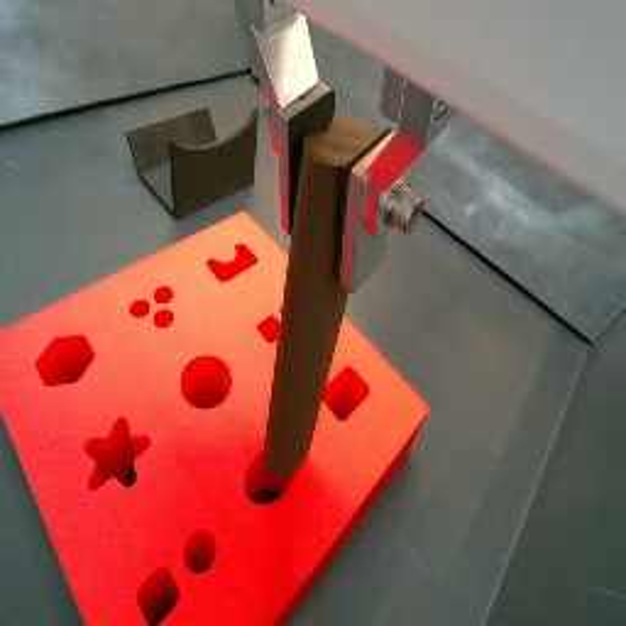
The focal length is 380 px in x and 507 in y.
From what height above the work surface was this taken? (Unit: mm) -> 271 millimeters
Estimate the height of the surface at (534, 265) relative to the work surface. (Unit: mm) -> 22 millimeters
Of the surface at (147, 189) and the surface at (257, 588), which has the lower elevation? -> the surface at (147, 189)
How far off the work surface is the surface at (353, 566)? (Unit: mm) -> 0 millimeters
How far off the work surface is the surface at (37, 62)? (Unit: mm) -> 44 millimeters
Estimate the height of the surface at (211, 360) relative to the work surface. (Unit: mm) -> 45 millimeters
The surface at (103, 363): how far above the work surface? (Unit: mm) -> 49 millimeters
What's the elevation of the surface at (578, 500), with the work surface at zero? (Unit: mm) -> 44 millimeters
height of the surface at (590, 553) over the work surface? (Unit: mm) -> 63 millimeters
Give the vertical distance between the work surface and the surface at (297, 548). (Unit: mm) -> 48 millimeters
